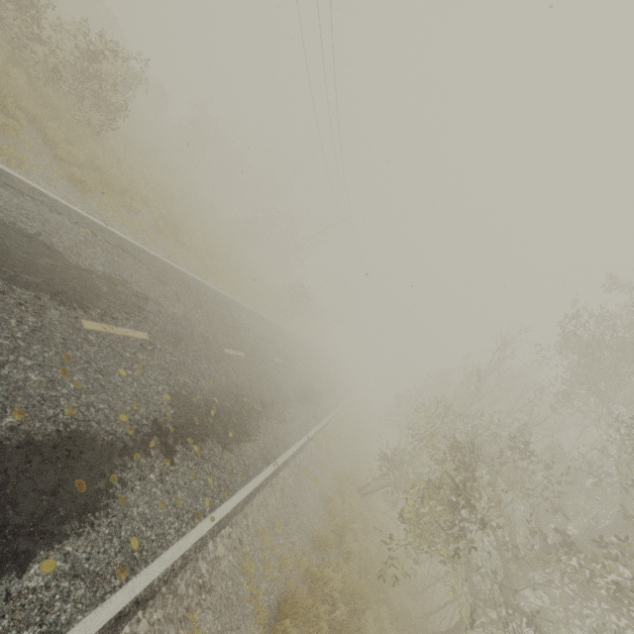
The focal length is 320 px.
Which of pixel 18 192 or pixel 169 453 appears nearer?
pixel 169 453

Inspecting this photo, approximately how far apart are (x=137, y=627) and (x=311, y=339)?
35.0 metres

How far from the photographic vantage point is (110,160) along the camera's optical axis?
11.4 metres

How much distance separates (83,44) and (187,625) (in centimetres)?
1450

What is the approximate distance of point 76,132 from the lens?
31.9ft

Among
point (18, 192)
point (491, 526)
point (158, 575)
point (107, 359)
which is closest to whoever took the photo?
point (158, 575)

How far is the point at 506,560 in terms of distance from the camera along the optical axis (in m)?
9.89

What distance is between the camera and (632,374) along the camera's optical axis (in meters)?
11.2

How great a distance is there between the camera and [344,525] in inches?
376

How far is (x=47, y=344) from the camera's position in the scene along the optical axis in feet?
13.9

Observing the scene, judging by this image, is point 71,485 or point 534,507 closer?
point 71,485

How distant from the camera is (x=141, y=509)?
4.10 meters

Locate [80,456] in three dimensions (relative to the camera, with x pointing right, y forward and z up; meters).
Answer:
(-2.81, 3.77, -1.65)

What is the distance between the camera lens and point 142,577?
3.64 meters

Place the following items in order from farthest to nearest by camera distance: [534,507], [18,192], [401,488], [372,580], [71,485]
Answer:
[401,488], [534,507], [372,580], [18,192], [71,485]

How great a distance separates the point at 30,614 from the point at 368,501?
44.4 ft

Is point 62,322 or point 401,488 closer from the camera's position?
point 62,322

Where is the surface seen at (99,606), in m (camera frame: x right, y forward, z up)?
(-2.13, 3.11, -2.84)

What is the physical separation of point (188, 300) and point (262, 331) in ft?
21.8

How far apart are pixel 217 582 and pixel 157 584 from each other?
1272 mm

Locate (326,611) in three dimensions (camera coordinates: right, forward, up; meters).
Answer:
(0.18, 6.17, -5.74)
